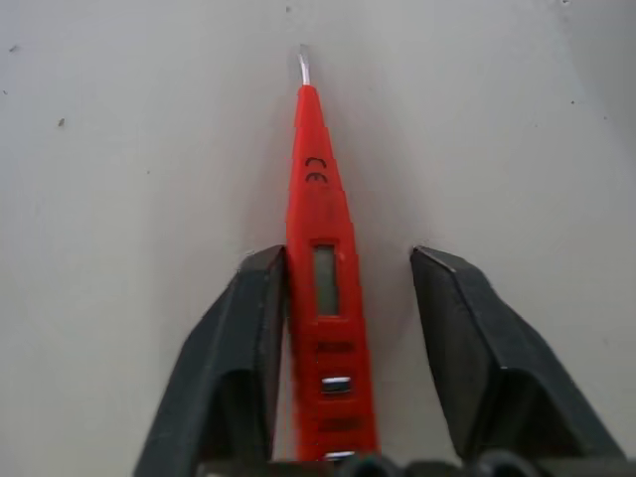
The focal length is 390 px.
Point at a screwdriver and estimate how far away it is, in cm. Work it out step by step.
Location: (321, 268)
Endpoints: (287, 255), (355, 250)
Apparent size = √((355 - 287)² + (255 - 250)²) = 68 px
Real size ≈ 1.6 cm
Distance = focal length · real size / apparent size = 390 · 1.6 / 68 = 9.2 cm
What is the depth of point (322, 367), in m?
0.085
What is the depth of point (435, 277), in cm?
8.8
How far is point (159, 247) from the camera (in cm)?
10.4
